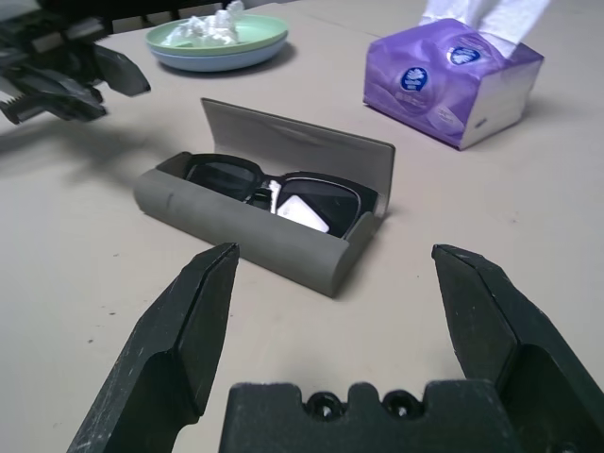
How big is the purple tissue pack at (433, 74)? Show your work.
Actual span ≈ 15.2 cm
Edge pixels: (369, 49), (523, 109)
Span in pixels = √((523 − 369)² + (109 − 49)²) = 165 px
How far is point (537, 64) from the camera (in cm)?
32.4
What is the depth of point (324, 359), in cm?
17.7
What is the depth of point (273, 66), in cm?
48.6
